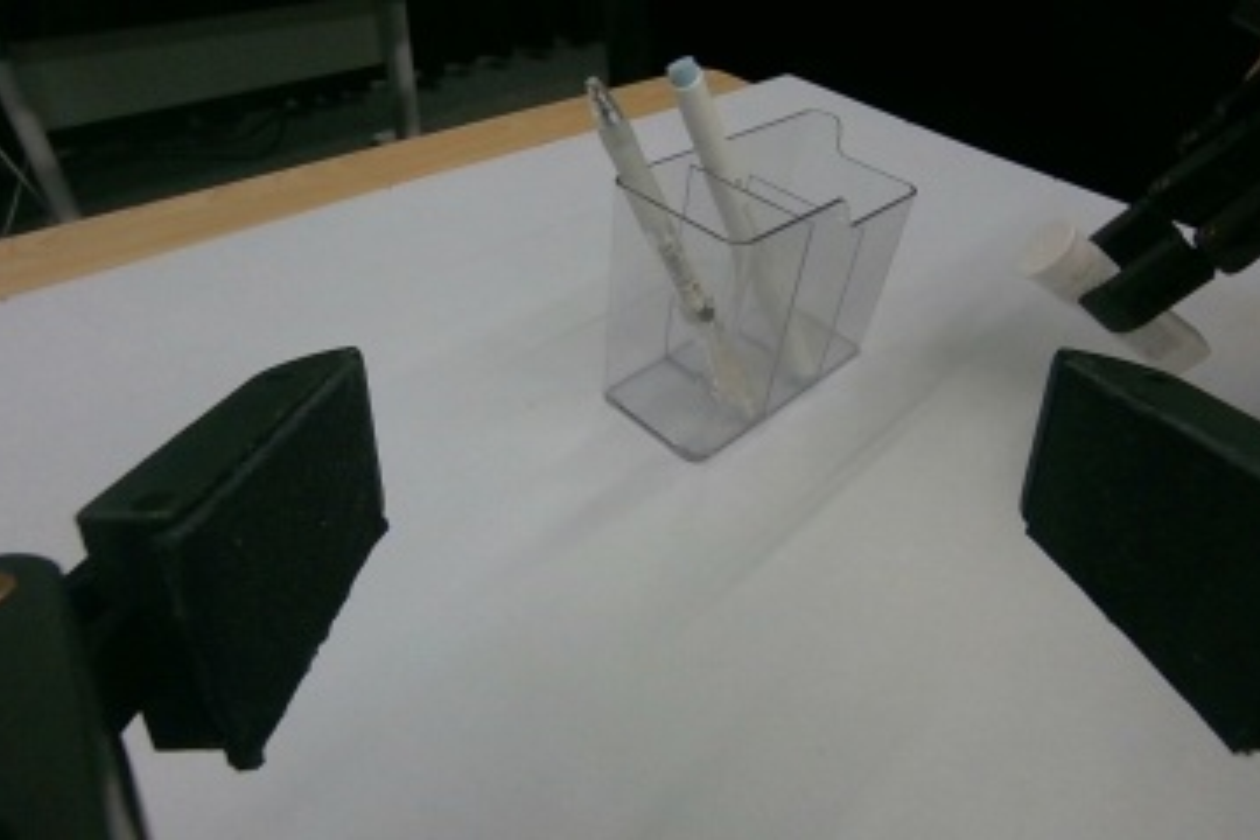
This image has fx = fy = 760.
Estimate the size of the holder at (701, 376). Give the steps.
Real size ≈ 14.8 cm
Opposite edges: (607, 360), (876, 171)
Size in pixels = √((876 − 607)² + (360 − 171)²) = 329 px
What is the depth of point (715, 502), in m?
0.30
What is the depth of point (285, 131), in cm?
203.1
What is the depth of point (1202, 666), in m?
0.07
